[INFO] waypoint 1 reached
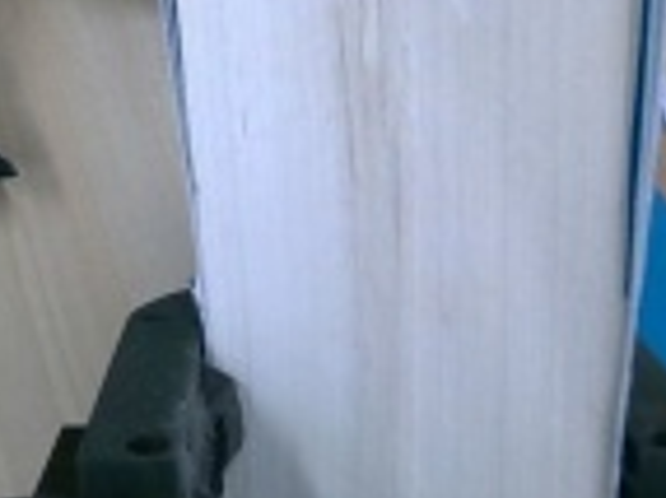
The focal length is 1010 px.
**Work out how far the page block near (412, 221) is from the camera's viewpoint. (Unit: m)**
0.081

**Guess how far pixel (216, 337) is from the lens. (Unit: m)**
0.088

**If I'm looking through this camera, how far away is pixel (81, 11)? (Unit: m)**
0.308

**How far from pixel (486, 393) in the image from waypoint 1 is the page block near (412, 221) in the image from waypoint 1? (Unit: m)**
0.015

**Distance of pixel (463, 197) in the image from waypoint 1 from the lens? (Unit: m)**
0.080

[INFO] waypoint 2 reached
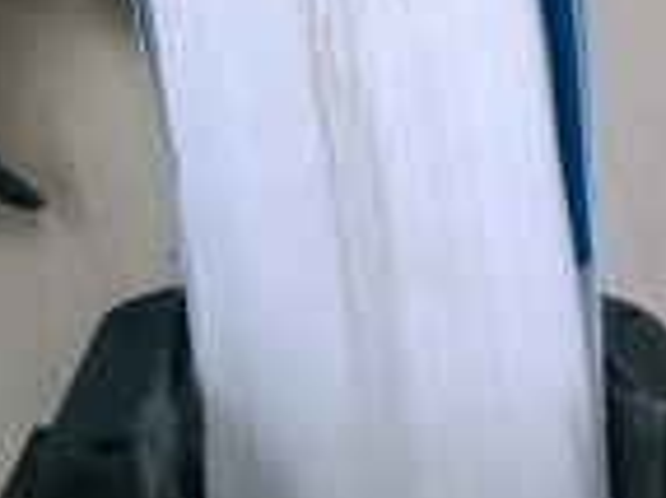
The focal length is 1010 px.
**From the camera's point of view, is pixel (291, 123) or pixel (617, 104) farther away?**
pixel (617, 104)

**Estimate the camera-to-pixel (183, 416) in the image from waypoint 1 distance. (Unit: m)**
0.079

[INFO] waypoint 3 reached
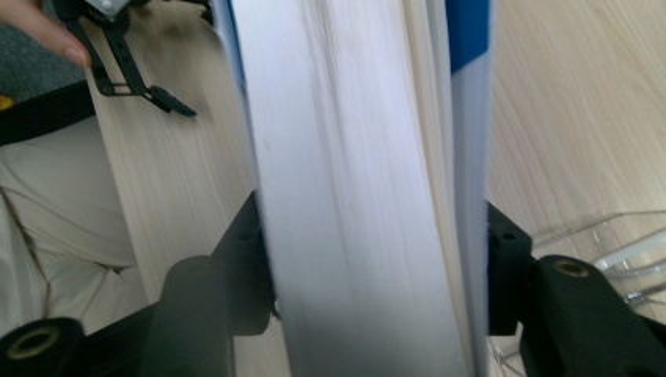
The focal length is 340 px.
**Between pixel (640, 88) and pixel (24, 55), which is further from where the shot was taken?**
pixel (24, 55)

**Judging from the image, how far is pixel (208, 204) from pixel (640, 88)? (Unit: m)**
0.417

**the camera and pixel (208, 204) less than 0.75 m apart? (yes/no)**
Yes

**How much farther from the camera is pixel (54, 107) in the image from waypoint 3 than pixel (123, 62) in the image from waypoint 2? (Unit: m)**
0.121

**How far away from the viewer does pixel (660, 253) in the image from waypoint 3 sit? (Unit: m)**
0.299

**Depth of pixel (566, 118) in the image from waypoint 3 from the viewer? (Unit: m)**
0.316

